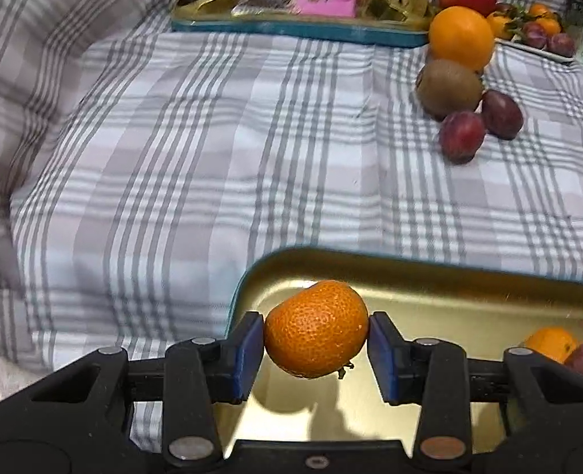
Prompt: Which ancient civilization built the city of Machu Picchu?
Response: Machu Picchu was built by the Inca civilization.

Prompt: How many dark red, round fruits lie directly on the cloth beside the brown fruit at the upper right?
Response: There are two dark red fruits beside the brown fruit.

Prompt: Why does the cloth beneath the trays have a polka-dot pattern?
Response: It is plaid, not polka-dotted.

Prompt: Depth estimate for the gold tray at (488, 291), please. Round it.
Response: 0.25 m.

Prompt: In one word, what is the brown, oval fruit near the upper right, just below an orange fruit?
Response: Kiwi.

